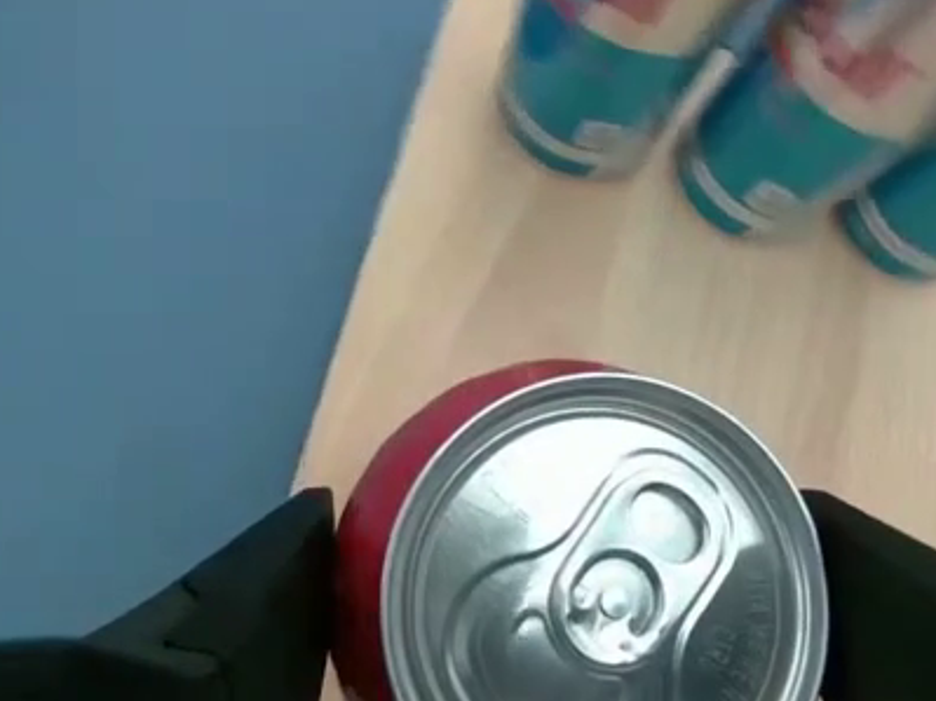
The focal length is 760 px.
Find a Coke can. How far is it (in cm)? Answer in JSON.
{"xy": [580, 622], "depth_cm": 8.1}
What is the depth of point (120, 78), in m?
0.252
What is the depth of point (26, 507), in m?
0.224
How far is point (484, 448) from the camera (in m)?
0.085
